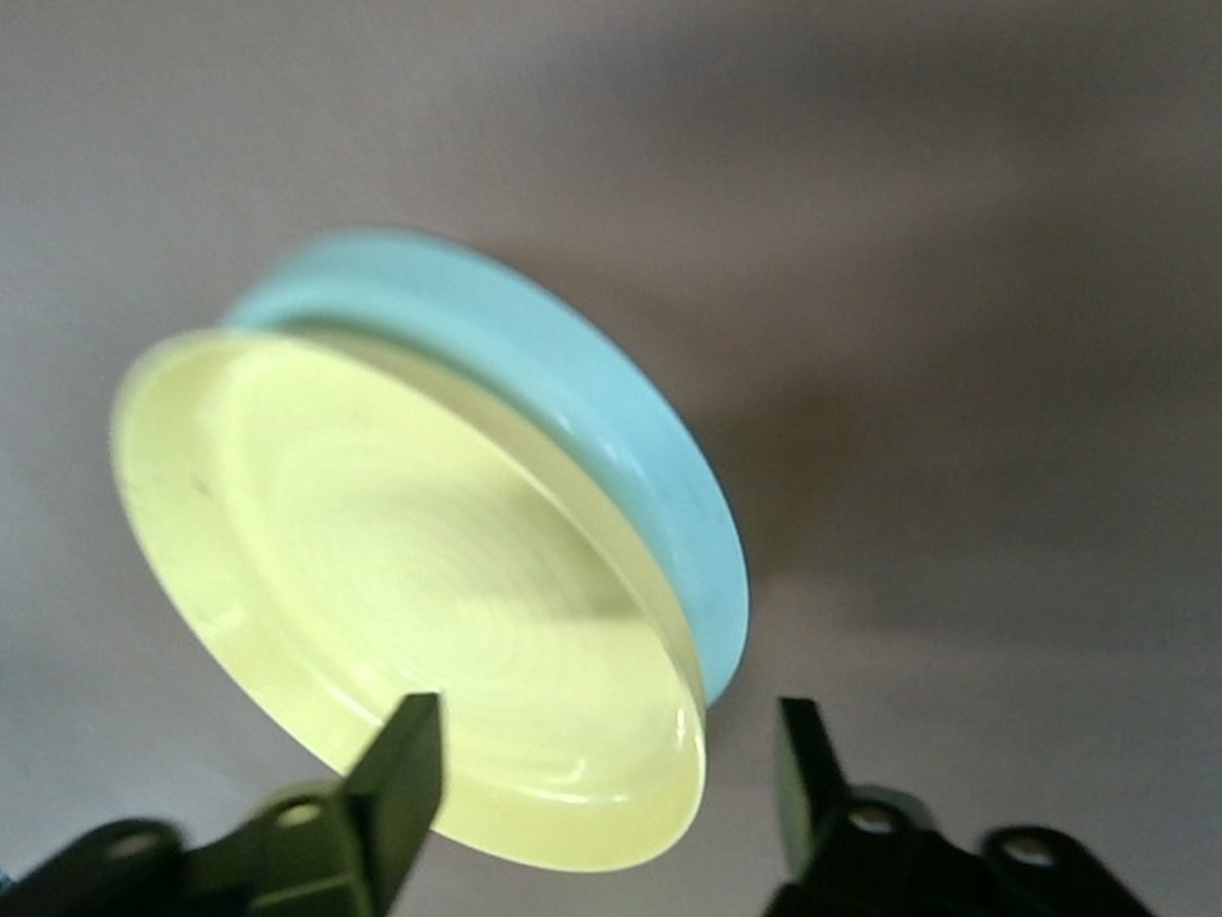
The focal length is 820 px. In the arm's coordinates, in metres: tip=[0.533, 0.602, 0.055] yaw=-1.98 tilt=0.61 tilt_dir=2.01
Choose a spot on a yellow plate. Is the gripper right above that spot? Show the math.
Yellow plate: at (369, 536)
Where the gripper would land: (682, 620)
Offset right in the image ≈ -0.105 m
Offset up in the image ≈ -0.017 m (measured in the arm's xy plane; from this camera angle, the point appears above the landing spot)
Image right, in the arm's axes = (cos(yaw), sin(yaw)) = (cos(-1.98), sin(-1.98)) = (-0.398, -0.917)
Image up, in the arm's axes = (-sin(yaw), cos(yaw)) = (0.917, -0.398)
Move = offset right · image right + offset up · image up = -0.105 · (-0.398, -0.917) + (-0.017) · (0.917, -0.398) = (0.026, 0.103) m
Target = tip + move = (0.533, 0.602) + (0.026, 0.103) = (0.559, 0.705) m
Length of the move = √(0.026² + 0.103²) = 0.106 m
Lined up (within 0.02 m)? 0.106 ≥ 0.02, so no
